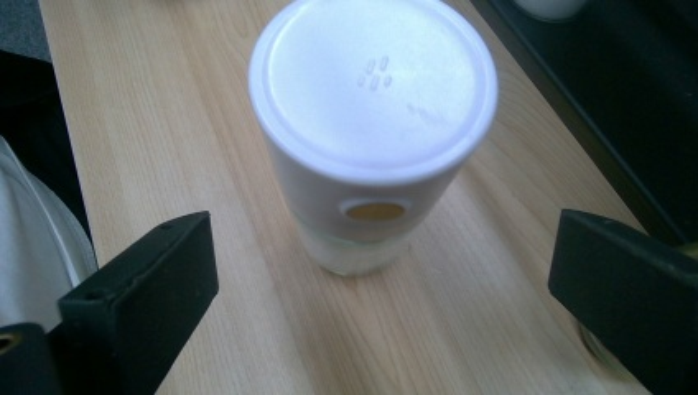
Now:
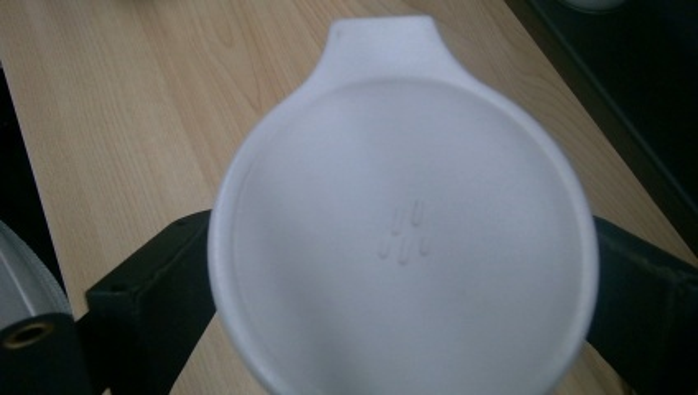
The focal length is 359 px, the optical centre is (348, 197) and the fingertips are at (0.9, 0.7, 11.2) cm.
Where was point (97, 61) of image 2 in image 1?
[130, 43]
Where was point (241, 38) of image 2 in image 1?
[254, 31]
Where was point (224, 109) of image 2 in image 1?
[238, 86]
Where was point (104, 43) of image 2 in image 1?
[137, 30]
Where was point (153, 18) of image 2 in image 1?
[181, 12]
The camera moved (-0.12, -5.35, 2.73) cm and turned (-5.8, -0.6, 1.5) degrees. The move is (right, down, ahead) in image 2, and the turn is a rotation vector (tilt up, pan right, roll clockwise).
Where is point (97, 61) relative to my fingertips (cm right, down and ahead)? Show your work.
Same point in image 1: (130, 43)
Lens distortion: small
With the camera's turn undone = (130, 43) rotated by (5.8, 0.6, -1.5) degrees = (120, 5)
Disparity in y = 5 - 61 = -56 px
Pixels from centre = 5 - 197 = -192 px
Depth = (focal length * move down - pixels from centre * move ahead) / disparity = (359 * (-5.35) - (-192) * 2.73) / (-56) = (-1920.65 - (-524.16)) / (-56) = -1396.49 / (-56) = 24.9 cm
Right of the camera = (x - centre x) * depth / focal length = (97 - 348) * 24.9 / 359 = -17.4 cm
Down from the camera = (y - centre y) * depth / focal length = (61 - 197) * 24.9 / 359 = -9.4 cm
Offset = (right, down, depth) - fingertips = (-17.4, -9.4, 24.9) - (0.9, 0.7, 11.2) = (-18.3, -10.1, 13.7) cm
Between the fingers? no
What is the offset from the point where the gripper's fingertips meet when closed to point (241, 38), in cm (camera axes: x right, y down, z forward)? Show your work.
Same point in image 1: (254, 31)
Lens distortion: small
With the camera's turn undone = (254, 31) rotated by (5.8, 0.6, -1.5) degrees = (248, -12)
Disparity in y = -12 - 38 = -50 px
Pixels from centre = -12 - 197 = -209 px
Depth = (focal length * move down - pixels from centre * move ahead) / disparity = (359 * (-5.35) - (-209) * 2.73) / (-50) = (-1920.65 - (-570.57)) / (-50) = -1350.08 / (-50) = 27.0 cm
Right of the camera = (x - centre x) * depth / focal length = (241 - 348) * 27.0 / 359 = -8.0 cm
Down from the camera = (y - centre y) * depth / focal length = (38 - 197) * 27.0 / 359 = -12.0 cm
Offset = (right, down, depth) - fingertips = (-8.0, -12.0, 27.0) - (0.9, 0.7, 11.2) = (-8.9, -12.7, 15.8) cm
Between the fingers? no
